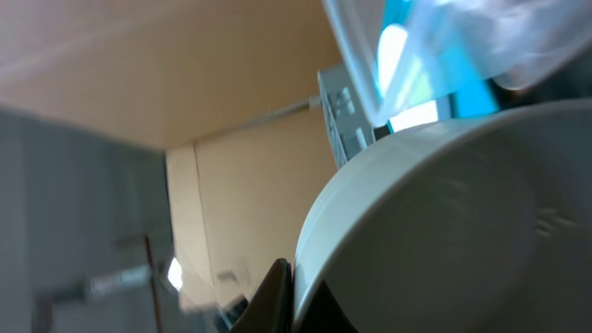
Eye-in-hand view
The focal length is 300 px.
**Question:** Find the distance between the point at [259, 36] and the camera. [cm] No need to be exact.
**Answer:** About 68 centimetres.

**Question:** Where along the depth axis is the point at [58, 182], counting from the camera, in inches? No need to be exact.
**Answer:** About 75 inches from the camera.

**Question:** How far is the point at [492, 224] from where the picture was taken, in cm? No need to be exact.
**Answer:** Somewhere near 13 centimetres.

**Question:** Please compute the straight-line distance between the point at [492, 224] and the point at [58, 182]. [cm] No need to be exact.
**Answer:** ~238 centimetres

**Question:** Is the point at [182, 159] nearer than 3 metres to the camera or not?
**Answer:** yep

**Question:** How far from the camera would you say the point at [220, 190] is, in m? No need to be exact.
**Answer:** It's about 1.30 metres away.

